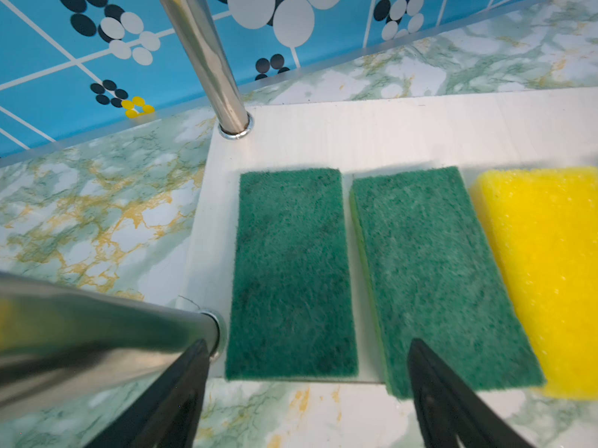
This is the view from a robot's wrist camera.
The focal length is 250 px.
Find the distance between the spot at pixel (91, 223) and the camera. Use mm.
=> 277 millimeters.
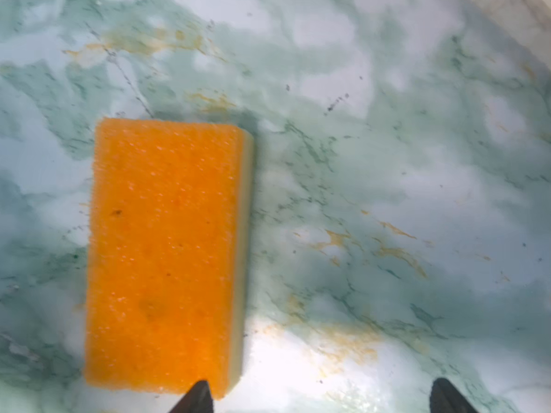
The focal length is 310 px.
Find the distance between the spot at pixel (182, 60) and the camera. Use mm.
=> 172 millimeters.
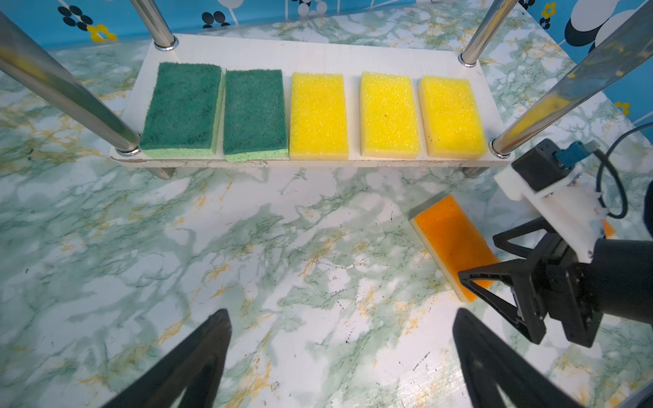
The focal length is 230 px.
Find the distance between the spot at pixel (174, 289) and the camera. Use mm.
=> 267 millimeters.
